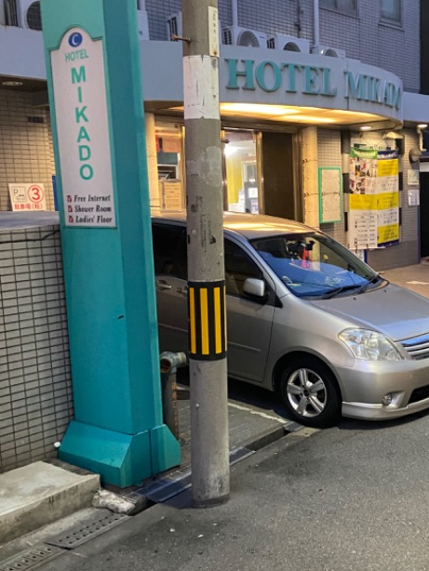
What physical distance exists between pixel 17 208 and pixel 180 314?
10.9 feet

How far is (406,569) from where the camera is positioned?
3548 millimetres

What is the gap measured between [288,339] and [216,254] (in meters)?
1.87

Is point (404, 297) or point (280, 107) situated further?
point (280, 107)

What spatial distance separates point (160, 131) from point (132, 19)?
251 inches

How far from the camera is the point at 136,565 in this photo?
3781mm

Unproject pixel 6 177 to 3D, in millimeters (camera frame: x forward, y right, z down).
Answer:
(9304, -2646, -1376)

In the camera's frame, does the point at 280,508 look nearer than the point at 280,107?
Yes

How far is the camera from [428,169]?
20.5 metres

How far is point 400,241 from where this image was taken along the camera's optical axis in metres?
15.5

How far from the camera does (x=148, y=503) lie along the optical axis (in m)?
4.56

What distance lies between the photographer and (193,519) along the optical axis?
169 inches

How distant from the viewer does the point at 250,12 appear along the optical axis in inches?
482

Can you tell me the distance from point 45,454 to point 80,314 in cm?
100

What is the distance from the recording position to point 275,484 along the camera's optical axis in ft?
15.7

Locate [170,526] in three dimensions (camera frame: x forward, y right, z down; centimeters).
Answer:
(422, -26, 146)

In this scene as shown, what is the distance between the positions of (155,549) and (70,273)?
6.37 ft

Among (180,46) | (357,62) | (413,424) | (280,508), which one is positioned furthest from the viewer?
(357,62)

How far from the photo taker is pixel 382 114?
1166 centimetres

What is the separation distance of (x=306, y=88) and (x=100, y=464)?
7.10 metres

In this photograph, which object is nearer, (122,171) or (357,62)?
(122,171)

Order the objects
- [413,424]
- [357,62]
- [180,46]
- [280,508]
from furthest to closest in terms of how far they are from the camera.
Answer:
1. [357,62]
2. [180,46]
3. [413,424]
4. [280,508]

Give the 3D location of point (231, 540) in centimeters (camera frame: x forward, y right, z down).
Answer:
(400, 10, 147)
